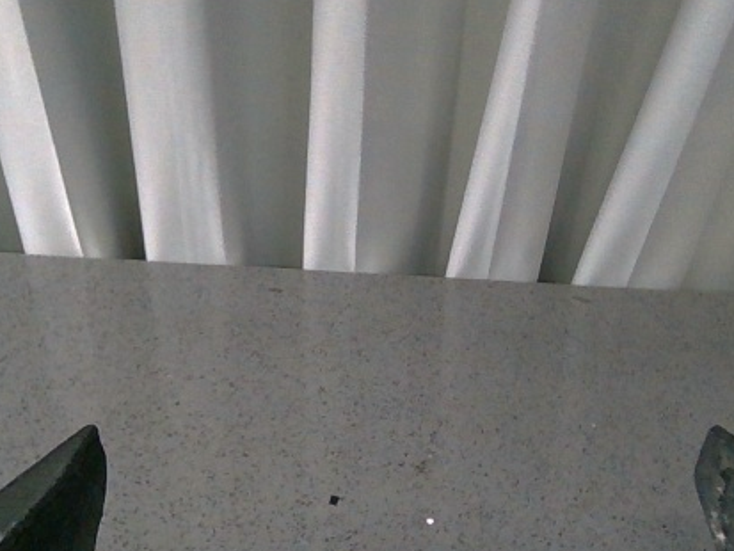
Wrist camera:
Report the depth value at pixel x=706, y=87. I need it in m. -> The camera is 0.572 m from pixel x=706, y=87.
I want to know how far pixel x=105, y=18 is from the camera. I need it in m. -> 0.571 m from the camera.
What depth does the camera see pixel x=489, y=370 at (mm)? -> Its depth is about 559 mm.
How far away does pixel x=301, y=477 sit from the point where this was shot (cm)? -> 44.6 cm or so.
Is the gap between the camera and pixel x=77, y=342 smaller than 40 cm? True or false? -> False.
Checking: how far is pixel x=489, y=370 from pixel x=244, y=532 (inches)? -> Somewhere around 9.4 in.
